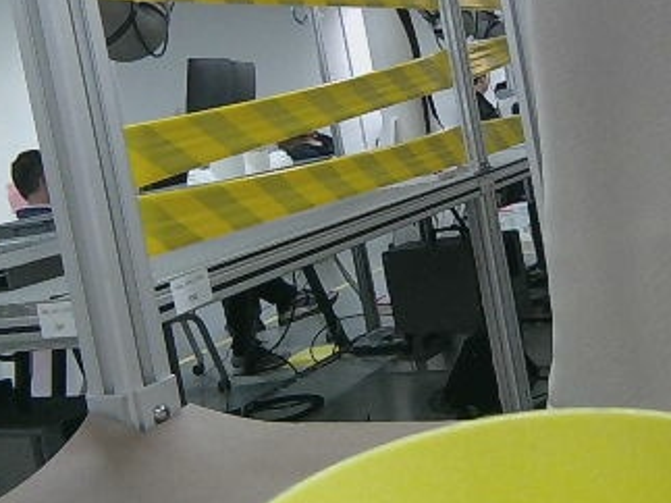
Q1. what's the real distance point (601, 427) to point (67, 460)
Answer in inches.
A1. About 15.5 in

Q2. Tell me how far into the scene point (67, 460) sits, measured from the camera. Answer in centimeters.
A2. About 49.0 cm

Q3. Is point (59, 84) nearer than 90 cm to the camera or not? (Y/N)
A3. Y

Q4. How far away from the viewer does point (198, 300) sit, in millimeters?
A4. About 1477 mm

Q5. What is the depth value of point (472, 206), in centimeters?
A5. About 230.1 cm

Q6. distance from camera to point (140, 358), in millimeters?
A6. About 506 mm

